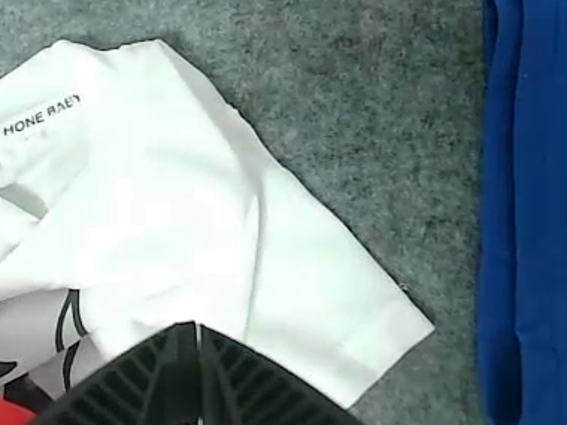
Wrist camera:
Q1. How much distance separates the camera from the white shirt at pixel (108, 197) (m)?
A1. Around 0.218 metres

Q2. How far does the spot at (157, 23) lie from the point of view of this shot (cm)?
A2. Around 23.2 centimetres

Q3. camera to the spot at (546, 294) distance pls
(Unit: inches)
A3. Around 8.6 inches

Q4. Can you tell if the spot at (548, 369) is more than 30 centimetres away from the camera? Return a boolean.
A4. False

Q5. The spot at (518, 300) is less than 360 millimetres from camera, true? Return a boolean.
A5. True

